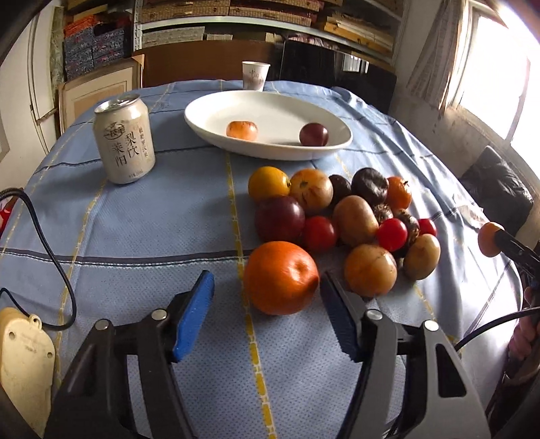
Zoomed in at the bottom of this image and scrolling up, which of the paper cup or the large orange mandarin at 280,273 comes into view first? the large orange mandarin
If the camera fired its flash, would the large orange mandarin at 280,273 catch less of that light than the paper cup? no
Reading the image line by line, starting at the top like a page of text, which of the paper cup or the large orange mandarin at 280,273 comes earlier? the paper cup
